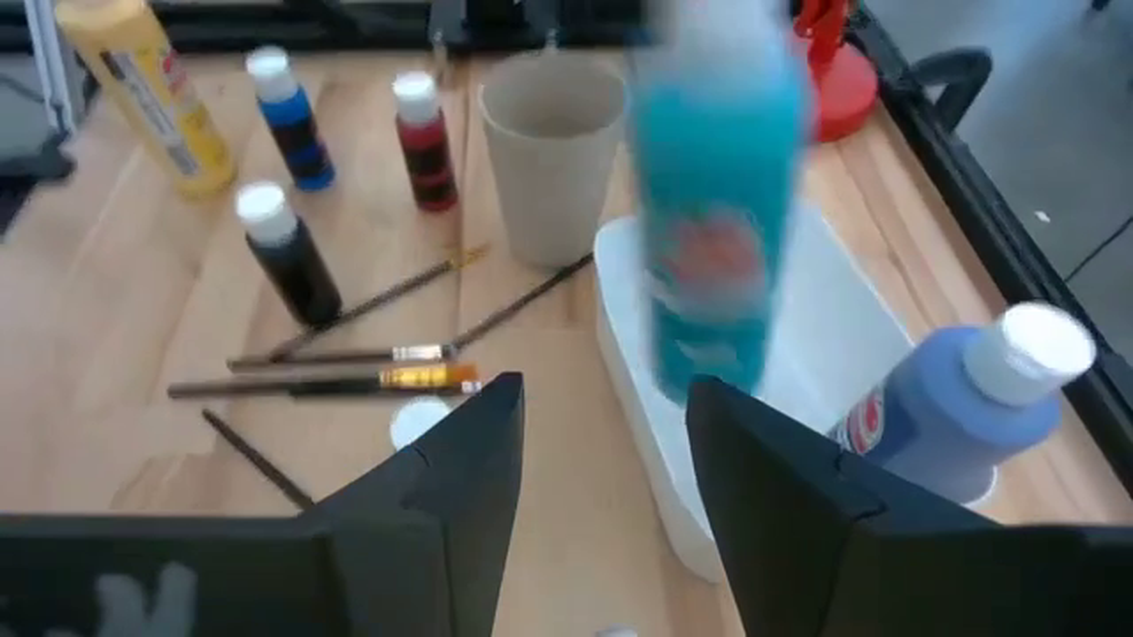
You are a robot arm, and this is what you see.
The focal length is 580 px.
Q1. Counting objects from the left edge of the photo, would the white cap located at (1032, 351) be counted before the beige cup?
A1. no

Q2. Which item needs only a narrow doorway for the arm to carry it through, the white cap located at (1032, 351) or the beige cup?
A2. the white cap

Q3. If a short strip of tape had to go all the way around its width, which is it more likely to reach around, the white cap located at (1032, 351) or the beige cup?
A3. the white cap

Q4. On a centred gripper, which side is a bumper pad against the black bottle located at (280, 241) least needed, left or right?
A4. right

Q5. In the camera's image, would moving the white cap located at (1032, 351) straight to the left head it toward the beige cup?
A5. yes

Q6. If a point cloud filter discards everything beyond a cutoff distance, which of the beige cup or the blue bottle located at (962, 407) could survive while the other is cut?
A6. the blue bottle

